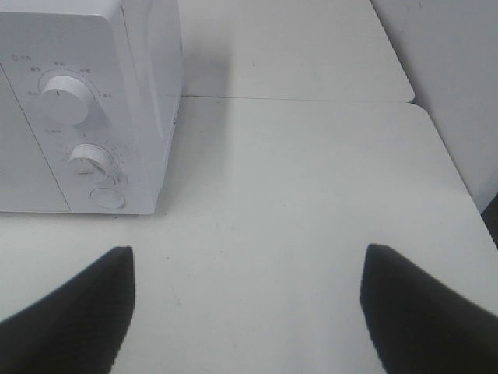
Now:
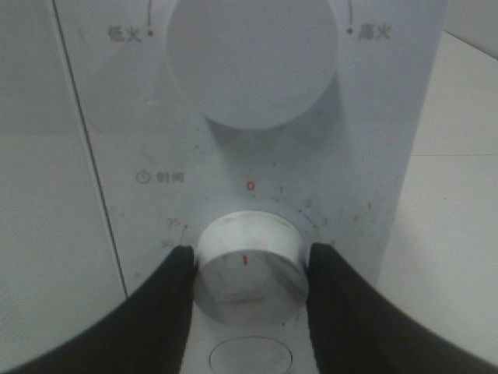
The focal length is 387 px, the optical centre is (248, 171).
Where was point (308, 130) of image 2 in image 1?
[98, 120]
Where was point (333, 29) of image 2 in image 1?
[83, 103]
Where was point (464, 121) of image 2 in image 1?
[312, 67]
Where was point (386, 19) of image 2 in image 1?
[109, 93]
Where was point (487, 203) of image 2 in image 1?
[285, 129]
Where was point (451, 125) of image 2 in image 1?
[301, 70]
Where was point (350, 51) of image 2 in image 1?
[102, 100]
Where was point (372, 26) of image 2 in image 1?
[106, 94]
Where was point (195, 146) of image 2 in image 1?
[62, 123]
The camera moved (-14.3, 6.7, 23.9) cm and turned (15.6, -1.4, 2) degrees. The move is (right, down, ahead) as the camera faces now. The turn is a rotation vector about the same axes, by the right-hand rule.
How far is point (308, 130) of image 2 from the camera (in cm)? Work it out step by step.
Same point in image 1: (98, 120)
Lens distortion: small
Corrected for the turn = (98, 120) rotated by (-15.6, 1.4, -2) degrees = (109, 231)
Disparity in x = 109 - 308 = -199 px
Pixels from centre = 109 - 248 = -139 px
Depth = (focal length * move right - pixels from centre * move ahead) / disparity = (387 * (-14.3) - (-139) * 23.9) / (-199) = (-5534.1 - (-3322.1)) / (-199) = -2212 / (-199) = 11.1 cm
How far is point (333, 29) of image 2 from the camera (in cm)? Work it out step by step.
Same point in image 1: (83, 103)
Lens distortion: small
Corrected for the turn = (83, 103) rotated by (-15.6, 1.4, -2) degrees = (95, 215)
Disparity in x = 95 - 333 = -238 px
Pixels from centre = 95 - 248 = -153 px
Depth = (focal length * move right - pixels from centre * move ahead) / disparity = (387 * (-14.3) - (-153) * 23.9) / (-238) = (-5534.1 - (-3656.7)) / (-238) = -1877.4 / (-238) = 7.9 cm
